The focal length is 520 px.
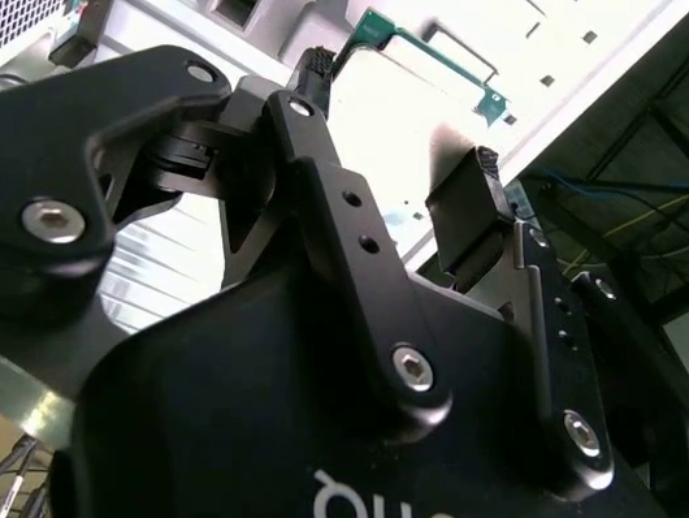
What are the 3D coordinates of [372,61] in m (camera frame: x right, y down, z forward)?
(0.008, -0.053, 0.137)

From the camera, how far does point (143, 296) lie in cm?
56.1

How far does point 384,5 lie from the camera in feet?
1.13

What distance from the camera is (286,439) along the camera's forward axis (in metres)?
0.06

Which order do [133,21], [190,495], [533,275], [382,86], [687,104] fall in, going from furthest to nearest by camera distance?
1. [687,104]
2. [133,21]
3. [382,86]
4. [533,275]
5. [190,495]

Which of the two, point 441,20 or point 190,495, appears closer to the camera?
point 190,495

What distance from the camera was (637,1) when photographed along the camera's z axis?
341 millimetres

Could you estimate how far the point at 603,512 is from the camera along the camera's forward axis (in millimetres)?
79

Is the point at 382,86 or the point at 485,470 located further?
the point at 382,86

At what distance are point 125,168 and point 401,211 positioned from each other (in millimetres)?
96

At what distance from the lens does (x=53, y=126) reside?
7.6 cm

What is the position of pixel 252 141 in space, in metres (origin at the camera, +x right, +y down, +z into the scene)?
(-0.019, -0.025, 0.109)

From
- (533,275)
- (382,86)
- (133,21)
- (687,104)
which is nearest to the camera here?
(533,275)

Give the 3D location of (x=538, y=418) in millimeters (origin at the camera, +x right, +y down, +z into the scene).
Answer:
(29, 24, 78)

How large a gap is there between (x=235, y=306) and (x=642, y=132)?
1461 millimetres

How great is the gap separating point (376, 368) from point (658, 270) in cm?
183.9

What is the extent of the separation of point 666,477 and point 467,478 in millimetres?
50

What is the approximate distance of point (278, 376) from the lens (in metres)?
0.07

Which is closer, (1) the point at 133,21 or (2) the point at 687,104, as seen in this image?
(1) the point at 133,21

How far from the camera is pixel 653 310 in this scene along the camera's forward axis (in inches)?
54.31

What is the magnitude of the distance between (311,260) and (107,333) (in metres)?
0.03

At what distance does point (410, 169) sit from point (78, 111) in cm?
10.1

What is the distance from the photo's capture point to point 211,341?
67 mm
